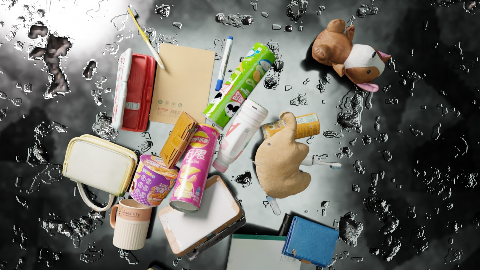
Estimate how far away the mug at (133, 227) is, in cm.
87.2
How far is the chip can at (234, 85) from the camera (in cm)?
87.9
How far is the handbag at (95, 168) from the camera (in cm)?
87.8
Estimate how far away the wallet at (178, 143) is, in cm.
85.0
